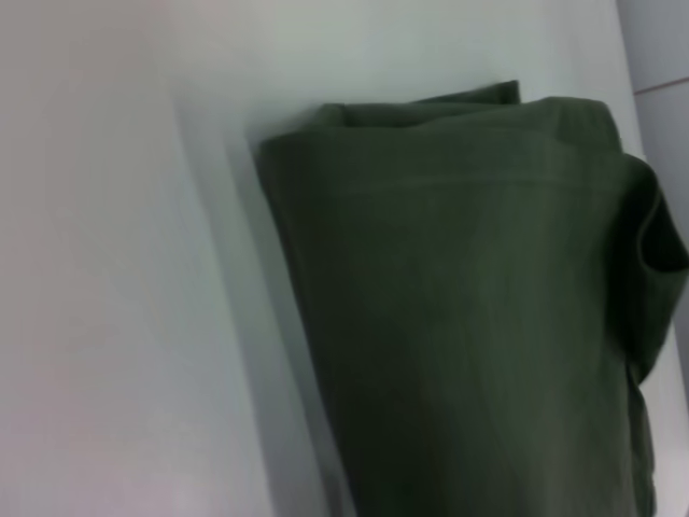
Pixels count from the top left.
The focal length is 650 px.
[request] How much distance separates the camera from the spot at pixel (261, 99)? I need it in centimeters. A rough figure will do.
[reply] 20
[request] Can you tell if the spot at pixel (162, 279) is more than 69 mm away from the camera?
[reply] Yes
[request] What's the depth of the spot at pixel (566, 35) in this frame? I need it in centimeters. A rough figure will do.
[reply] 49
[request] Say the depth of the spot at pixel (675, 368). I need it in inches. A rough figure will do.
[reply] 25
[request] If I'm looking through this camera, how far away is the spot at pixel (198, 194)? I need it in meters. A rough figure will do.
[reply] 0.18
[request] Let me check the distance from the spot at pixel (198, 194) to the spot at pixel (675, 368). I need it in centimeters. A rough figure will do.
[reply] 59
